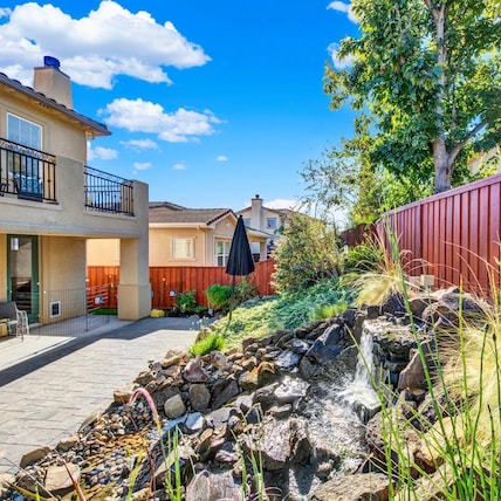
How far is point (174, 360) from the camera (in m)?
6.008
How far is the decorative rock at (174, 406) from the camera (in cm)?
488.3
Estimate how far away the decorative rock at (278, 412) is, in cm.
391.8
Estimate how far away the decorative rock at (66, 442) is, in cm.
424.2
